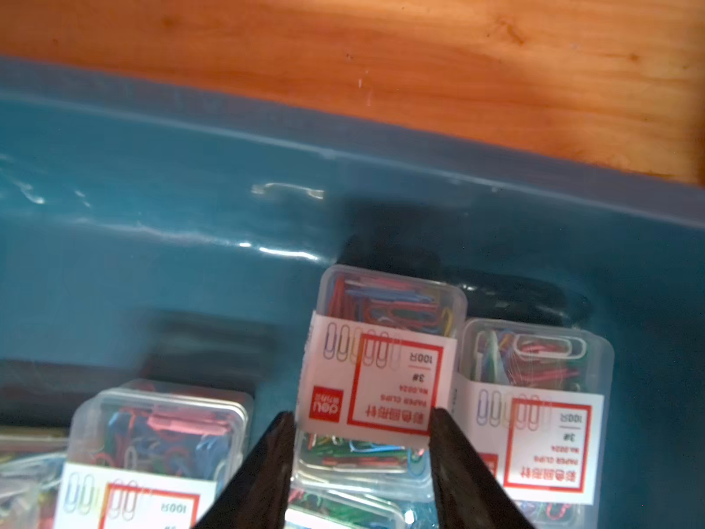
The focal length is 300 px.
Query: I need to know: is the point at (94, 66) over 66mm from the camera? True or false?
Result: True
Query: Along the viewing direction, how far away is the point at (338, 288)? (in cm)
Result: 10.1cm
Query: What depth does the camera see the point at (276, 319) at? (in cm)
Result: 12.2cm
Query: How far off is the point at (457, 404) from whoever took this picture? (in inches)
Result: 3.9in
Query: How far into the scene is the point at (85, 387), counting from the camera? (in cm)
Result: 12.3cm
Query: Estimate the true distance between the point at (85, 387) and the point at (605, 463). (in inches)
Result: 8.0in
